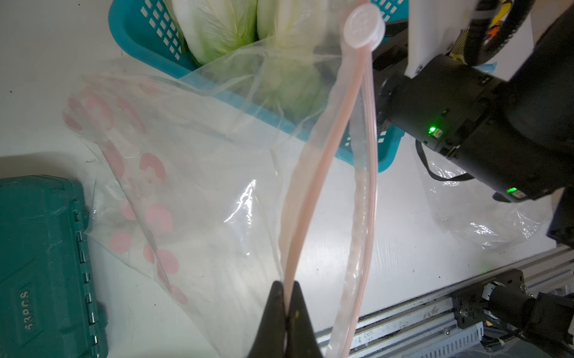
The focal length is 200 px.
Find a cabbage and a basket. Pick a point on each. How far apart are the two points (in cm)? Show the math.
Cabbage: pixel (216, 23), depth ≈ 22.1 cm
Basket: pixel (144, 32), depth ≈ 22.8 cm
Offset across the image ≈ 8.5 cm
Depth offset = 22.8 - 22.1 = 0.7 cm
Straight-line distance = √(offset across the image² + depth offset²) = √(8.5² + 0.7²) = 8.5 cm
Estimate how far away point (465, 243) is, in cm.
42.7
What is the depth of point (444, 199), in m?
0.416
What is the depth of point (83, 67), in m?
0.275
